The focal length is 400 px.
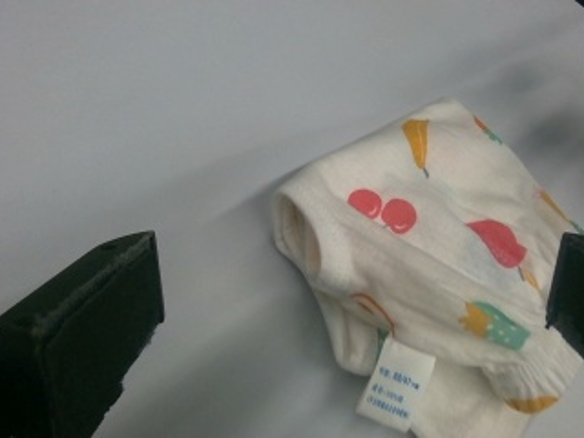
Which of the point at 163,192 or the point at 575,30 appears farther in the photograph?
the point at 575,30

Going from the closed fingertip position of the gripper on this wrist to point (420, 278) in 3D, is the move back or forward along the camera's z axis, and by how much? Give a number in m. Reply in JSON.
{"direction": "forward", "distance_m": 0.029}

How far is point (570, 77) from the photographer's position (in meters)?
0.311

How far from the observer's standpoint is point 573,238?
77 mm

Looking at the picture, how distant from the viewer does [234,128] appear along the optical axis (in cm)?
20.3

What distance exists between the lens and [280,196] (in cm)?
15.8

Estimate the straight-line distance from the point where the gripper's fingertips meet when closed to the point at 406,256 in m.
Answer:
0.045

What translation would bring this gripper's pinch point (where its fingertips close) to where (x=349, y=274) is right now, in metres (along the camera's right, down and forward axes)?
(0.003, 0.012, 0.028)

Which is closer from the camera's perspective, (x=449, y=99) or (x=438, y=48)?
(x=449, y=99)

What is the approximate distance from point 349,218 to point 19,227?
0.408 feet

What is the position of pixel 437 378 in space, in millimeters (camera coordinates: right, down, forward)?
(59, 64, 155)

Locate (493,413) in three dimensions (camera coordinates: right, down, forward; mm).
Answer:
(81, 78, 153)

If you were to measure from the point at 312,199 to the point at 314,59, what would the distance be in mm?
132

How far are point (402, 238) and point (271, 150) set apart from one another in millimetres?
79

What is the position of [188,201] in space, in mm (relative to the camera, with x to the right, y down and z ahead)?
(-44, -7, 174)

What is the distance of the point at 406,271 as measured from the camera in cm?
14.2

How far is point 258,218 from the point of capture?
7.00 inches

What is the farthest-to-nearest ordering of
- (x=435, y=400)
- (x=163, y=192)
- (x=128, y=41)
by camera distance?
1. (x=128, y=41)
2. (x=163, y=192)
3. (x=435, y=400)

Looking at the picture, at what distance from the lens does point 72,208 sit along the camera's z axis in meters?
0.163

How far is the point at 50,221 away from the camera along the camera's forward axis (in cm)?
15.9

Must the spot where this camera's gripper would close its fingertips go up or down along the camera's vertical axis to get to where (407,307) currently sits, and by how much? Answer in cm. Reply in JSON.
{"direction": "down", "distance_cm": 2.4}

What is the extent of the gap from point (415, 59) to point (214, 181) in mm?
178

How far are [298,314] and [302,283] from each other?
14mm

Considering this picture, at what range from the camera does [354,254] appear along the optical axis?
0.464ft

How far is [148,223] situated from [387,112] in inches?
5.99

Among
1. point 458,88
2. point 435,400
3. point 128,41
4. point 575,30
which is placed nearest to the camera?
point 435,400

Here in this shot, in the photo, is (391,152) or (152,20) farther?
(152,20)
